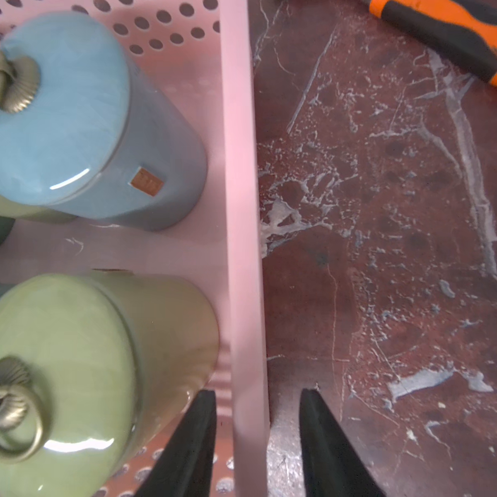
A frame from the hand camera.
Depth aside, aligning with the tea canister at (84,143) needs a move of 6.4 cm left and 7.3 cm up.
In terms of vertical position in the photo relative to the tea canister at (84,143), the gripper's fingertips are further down.
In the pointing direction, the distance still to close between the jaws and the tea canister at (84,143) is 4.5 cm.
